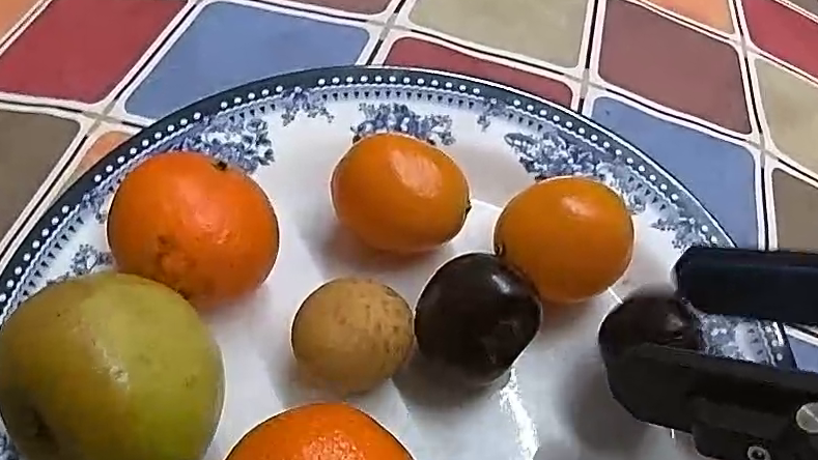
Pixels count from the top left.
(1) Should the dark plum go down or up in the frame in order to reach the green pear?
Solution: Down
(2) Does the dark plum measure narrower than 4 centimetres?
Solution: Yes
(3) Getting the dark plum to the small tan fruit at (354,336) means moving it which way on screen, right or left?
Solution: Left
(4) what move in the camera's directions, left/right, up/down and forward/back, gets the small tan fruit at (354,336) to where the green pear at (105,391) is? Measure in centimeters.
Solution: Left 4.5 centimetres; down 0.9 centimetres; back 2.7 centimetres
